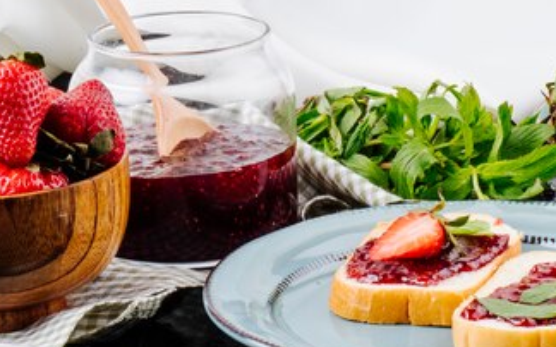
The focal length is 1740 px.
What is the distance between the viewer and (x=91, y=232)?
176cm

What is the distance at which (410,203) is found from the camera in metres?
2.03

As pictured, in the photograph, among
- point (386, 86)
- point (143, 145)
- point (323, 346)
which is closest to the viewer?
point (323, 346)

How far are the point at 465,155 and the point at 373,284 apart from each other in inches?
18.5

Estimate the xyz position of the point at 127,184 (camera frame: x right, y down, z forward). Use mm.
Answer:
(-155, 11, 1807)

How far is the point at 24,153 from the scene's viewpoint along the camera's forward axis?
1.70m

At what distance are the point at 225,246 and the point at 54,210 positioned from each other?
377 mm

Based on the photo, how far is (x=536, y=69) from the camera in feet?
9.11

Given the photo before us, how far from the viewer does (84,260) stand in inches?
69.9

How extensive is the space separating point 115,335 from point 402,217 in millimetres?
331

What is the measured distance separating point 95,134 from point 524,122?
28.3 inches

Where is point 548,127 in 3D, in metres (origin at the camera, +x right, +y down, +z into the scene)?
(0.35, -0.06, 2.21)

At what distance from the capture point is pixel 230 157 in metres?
2.05

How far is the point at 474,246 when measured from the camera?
6.10 feet

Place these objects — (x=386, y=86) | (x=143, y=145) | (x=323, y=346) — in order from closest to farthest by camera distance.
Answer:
(x=323, y=346) → (x=143, y=145) → (x=386, y=86)

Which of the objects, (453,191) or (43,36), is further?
(43,36)

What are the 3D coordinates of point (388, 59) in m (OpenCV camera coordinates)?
(0.18, -0.19, 2.88)

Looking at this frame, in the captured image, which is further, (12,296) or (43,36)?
(43,36)

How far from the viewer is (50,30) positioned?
301 centimetres

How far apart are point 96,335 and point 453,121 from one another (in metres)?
0.63

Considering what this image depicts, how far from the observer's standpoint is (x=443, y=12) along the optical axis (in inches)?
120

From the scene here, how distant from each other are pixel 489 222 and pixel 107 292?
1.40 feet

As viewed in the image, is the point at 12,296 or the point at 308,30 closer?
the point at 12,296
